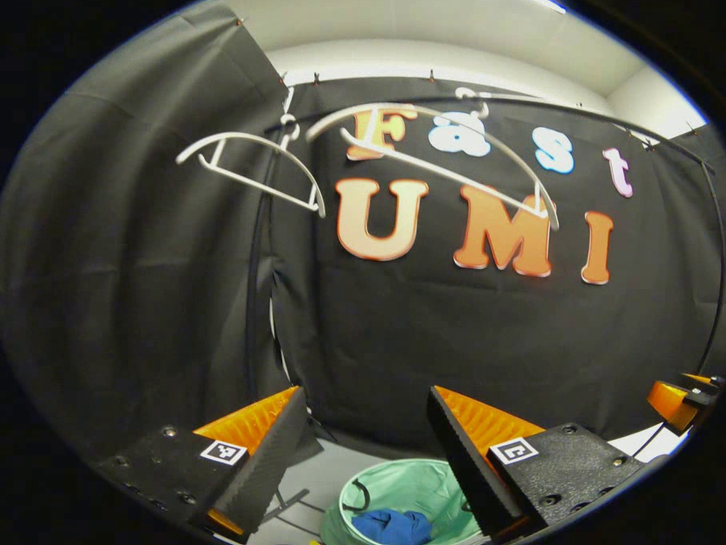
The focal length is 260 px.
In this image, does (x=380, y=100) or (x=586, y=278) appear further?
(x=380, y=100)

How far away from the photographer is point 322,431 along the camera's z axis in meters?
0.963

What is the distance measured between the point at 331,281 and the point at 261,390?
553 millimetres

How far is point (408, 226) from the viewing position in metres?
0.812

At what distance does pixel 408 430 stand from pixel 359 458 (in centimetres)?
29.4

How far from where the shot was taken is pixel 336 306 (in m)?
0.908

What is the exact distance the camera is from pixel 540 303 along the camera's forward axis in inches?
27.59

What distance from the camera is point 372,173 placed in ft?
2.775

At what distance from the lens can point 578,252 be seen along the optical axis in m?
0.647

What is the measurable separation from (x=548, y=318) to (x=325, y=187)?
0.960 metres

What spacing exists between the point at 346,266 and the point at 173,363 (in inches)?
25.93

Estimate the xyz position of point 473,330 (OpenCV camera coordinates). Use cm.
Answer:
(36.8, 21.8, 77.6)

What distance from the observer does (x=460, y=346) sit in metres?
0.789

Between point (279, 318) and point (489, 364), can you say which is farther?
point (279, 318)

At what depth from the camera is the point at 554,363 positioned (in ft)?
2.204

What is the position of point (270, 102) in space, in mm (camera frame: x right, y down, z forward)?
(-408, -840, 822)

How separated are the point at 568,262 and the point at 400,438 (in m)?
1.014

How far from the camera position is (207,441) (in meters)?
0.069

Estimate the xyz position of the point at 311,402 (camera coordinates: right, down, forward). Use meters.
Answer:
(-0.230, 0.649, 0.973)

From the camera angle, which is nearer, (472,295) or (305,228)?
(472,295)

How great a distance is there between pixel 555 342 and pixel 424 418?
592 mm
